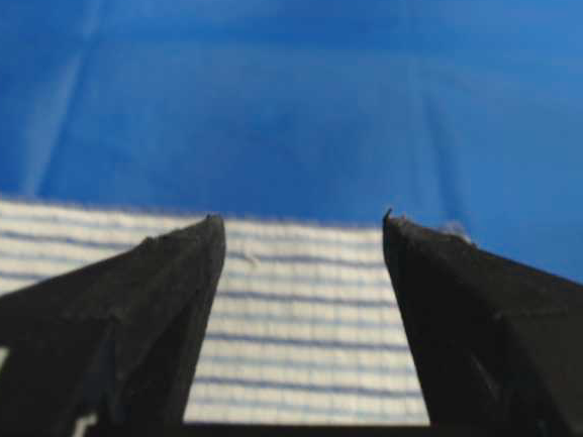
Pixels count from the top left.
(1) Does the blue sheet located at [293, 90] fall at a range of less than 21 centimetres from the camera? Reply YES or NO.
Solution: NO
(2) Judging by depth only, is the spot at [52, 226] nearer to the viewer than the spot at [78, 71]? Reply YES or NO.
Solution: YES
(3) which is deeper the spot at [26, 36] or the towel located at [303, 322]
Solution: the spot at [26, 36]
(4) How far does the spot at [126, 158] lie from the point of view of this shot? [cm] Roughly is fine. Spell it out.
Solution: forty-five centimetres
